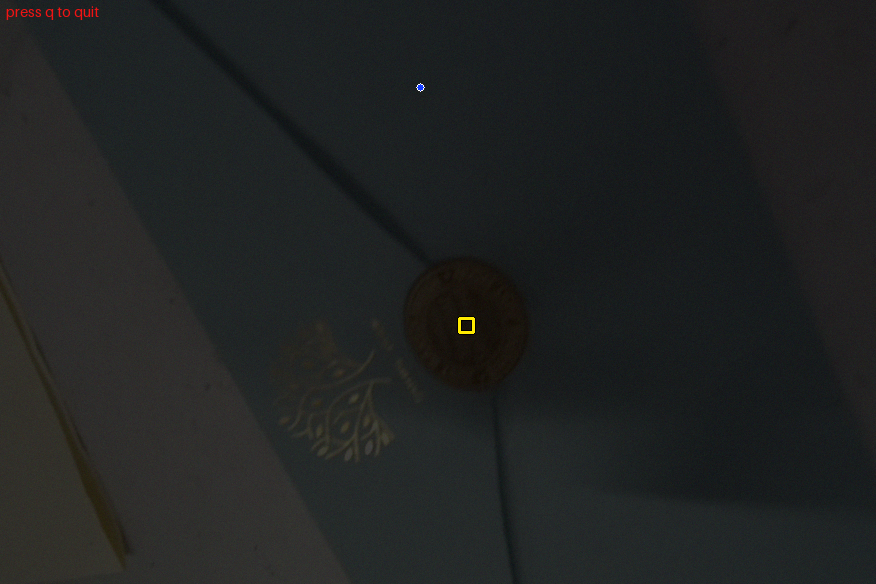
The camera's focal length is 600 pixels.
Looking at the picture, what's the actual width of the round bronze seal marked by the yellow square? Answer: 2.6 centimetres
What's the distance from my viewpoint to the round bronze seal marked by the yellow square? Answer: 12.3 centimetres
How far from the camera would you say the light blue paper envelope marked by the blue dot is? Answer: 11.2 centimetres
